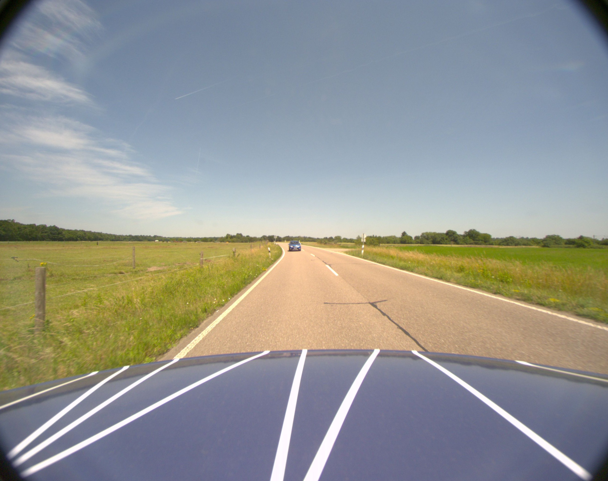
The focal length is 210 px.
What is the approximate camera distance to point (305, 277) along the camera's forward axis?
9527mm

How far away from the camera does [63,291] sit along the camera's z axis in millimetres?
8907

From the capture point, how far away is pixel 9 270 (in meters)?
13.8

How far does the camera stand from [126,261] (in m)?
19.8

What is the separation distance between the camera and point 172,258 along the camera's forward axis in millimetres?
22544

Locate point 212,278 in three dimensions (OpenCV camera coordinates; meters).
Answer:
(-3.95, 1.50, 9.08)

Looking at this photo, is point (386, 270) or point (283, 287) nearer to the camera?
point (283, 287)

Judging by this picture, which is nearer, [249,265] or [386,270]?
[386,270]

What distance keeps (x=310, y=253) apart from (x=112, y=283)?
19.6m

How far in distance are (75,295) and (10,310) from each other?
1746 mm

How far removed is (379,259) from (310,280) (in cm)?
826

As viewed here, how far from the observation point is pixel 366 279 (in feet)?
28.8

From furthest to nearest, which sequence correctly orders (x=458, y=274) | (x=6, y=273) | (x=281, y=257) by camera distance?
(x=281, y=257), (x=6, y=273), (x=458, y=274)

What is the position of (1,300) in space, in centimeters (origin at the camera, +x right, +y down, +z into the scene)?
(-1093, 206, 770)

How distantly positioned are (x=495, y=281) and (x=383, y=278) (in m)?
3.72

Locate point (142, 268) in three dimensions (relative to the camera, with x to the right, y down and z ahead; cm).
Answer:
(-1172, 187, 1536)

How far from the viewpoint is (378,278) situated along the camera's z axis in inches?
358

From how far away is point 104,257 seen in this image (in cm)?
2243

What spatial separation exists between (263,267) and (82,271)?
11.8 metres

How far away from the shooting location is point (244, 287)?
7529 mm

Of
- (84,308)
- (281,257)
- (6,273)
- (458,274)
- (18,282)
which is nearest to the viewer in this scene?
(84,308)

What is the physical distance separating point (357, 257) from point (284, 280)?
11277 millimetres
